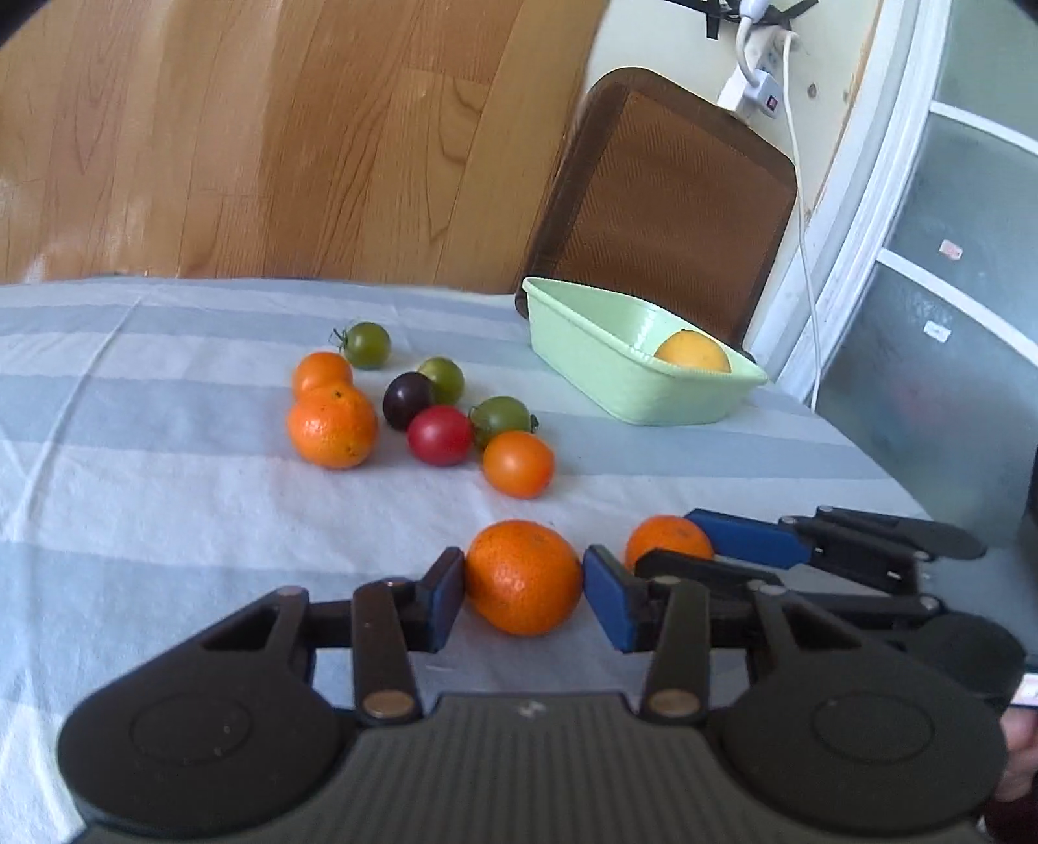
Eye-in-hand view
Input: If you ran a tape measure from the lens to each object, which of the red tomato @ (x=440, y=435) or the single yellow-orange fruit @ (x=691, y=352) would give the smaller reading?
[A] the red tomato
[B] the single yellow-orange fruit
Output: A
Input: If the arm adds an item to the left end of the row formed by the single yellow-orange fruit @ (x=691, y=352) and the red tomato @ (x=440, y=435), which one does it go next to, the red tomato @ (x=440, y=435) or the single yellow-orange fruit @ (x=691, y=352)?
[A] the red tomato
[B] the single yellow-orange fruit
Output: A
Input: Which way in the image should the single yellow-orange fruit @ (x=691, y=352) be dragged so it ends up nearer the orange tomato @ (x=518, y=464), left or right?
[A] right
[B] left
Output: B
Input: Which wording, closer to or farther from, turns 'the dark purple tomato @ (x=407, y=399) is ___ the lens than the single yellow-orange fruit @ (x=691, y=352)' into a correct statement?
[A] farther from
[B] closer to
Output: B
